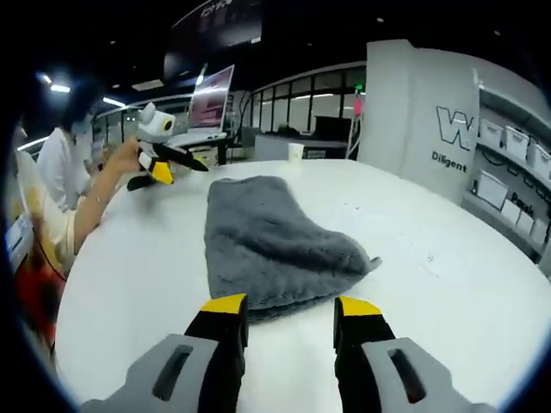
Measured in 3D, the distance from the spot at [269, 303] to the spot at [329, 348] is 7.3 cm.
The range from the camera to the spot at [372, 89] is 191.9 cm.
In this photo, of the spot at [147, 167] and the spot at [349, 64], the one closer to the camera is the spot at [147, 167].
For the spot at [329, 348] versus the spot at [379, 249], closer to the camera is the spot at [329, 348].
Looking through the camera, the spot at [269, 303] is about 14.9 cm away.
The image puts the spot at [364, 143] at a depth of 232.4 cm.
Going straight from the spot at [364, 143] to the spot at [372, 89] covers 84.7 cm.
